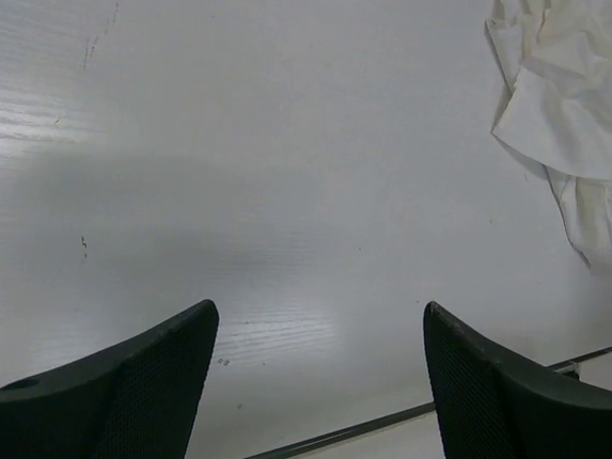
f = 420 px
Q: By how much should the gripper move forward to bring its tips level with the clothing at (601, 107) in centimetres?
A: 30.2
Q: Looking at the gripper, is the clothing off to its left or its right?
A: right
